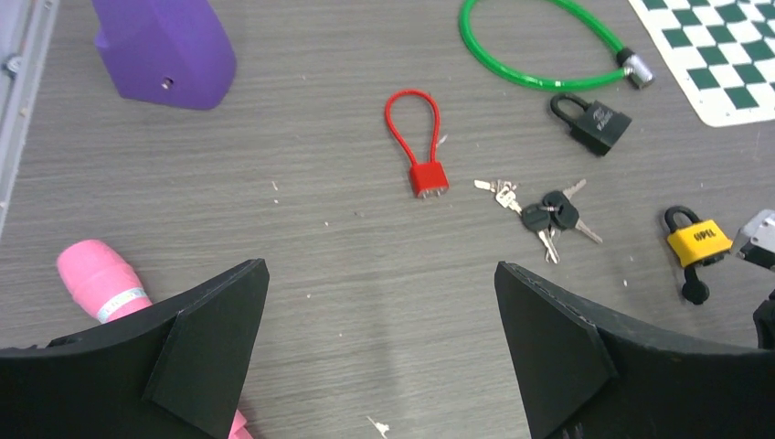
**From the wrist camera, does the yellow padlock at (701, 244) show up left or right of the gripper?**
right

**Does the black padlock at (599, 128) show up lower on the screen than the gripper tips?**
no

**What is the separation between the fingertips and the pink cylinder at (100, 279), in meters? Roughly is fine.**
0.28 metres

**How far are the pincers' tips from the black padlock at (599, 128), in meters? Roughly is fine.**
0.40 metres

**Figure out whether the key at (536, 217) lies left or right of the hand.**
right

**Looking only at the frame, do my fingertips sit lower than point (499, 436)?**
no

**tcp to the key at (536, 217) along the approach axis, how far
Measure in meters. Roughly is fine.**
0.18 metres

